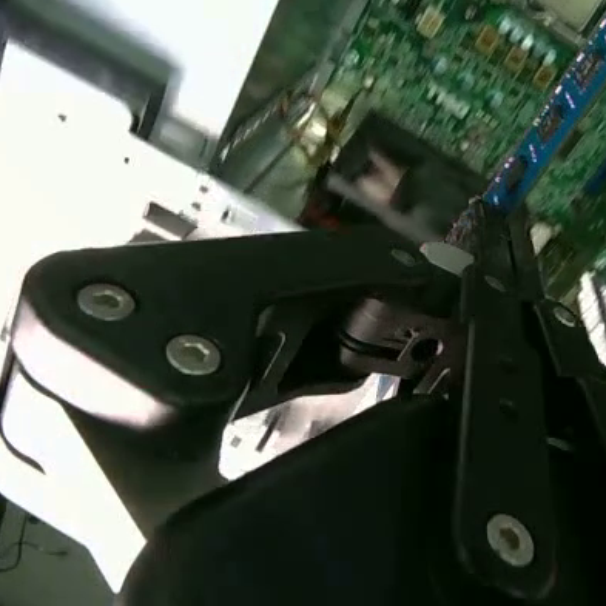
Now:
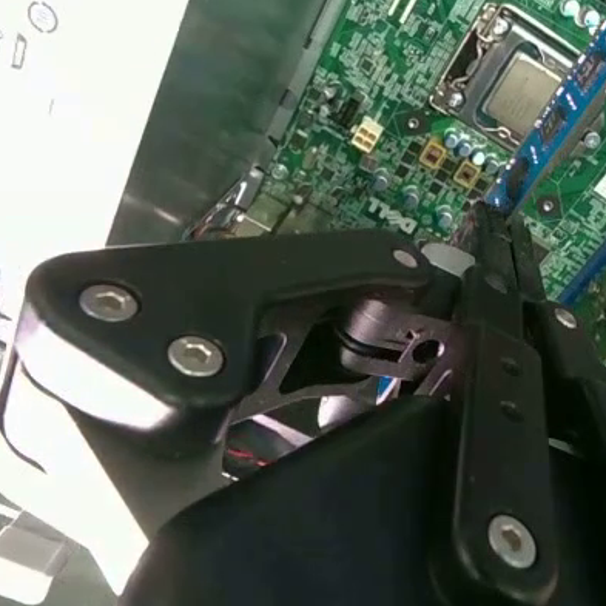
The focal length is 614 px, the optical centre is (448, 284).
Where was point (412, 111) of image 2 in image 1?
[469, 2]
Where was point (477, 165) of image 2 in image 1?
[524, 51]
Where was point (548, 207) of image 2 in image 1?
hidden
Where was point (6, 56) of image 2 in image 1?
out of view
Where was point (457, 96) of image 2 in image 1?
out of view
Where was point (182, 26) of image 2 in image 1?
out of view
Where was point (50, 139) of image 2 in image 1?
out of view
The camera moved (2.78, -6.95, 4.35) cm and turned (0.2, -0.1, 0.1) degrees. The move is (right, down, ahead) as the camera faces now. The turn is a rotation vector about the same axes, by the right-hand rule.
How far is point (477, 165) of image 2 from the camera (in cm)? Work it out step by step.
Same point in image 1: (524, 51)
Lens distortion: small
Without the rotation = (524, 51) rotated by (-0.2, 0.1, -0.1) degrees = (525, 53)
Disparity in y = 53 − 165 = -112 px
Pixels from centre = 53 − 284 = -231 px
Depth = (focal length × move down − pixels from centre × move ahead) / disparity = (614 × (-6.95) − (-231) × 4.35) / (-112) = (-4267.3 − (-1004.85)) / (-112) = -3262.45 / (-112) = 29.1 cm
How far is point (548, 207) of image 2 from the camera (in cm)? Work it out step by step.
Same point in image 1: hidden, so can't triangulate
Depth ≈ 29.6 cm
